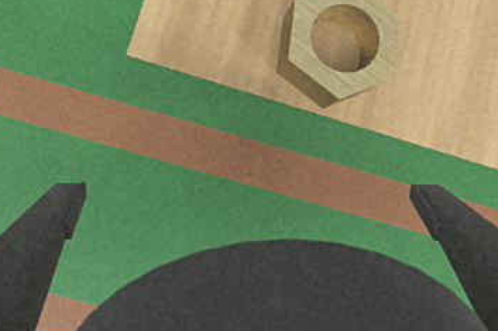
Aiming the tool tip at the nut without moving forward requires 0.04m right and 0.03m up.
In the pointing direction, the distance still to close between the jaws and the nut is 0.05m.
